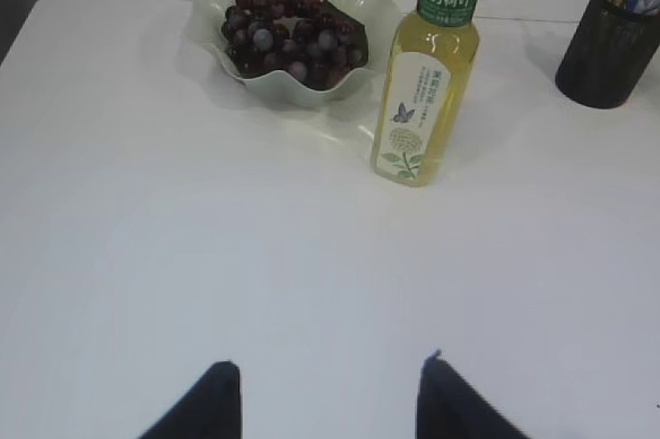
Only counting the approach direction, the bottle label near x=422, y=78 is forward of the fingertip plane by 30.4 cm.
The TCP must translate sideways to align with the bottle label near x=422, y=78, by 6.6 cm right.
